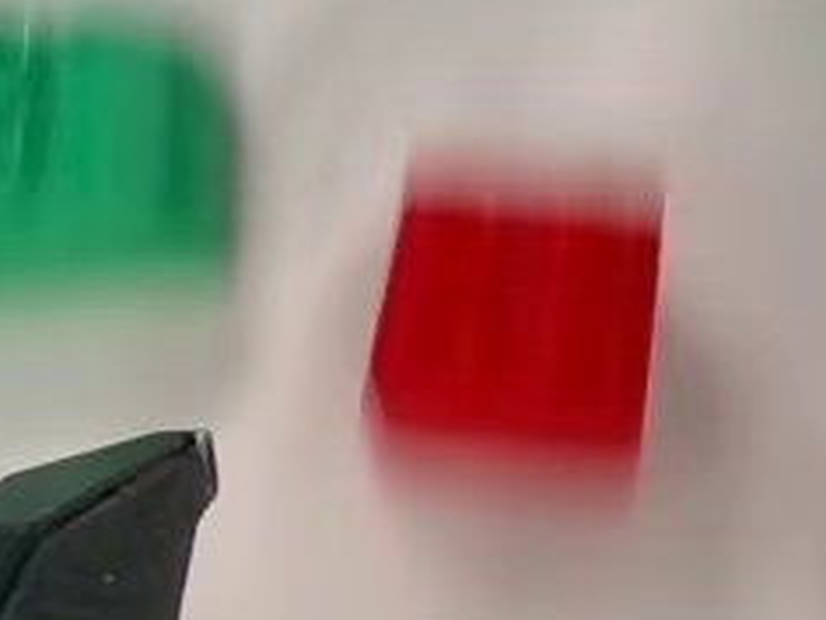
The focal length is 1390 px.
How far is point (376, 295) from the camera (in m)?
0.18
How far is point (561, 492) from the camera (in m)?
0.17
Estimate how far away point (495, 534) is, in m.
0.17
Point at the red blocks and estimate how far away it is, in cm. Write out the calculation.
Pixel: (516, 324)
Edge pixels: (502, 458), (528, 179)
Span in the image = √((528 − 502)² + (458 − 179)²) = 280 px
Physical span ≈ 3.5 cm
Distance = focal length × physical span ÷ span in the image = 1390 × 3.5 ÷ 280 = 17.4 cm
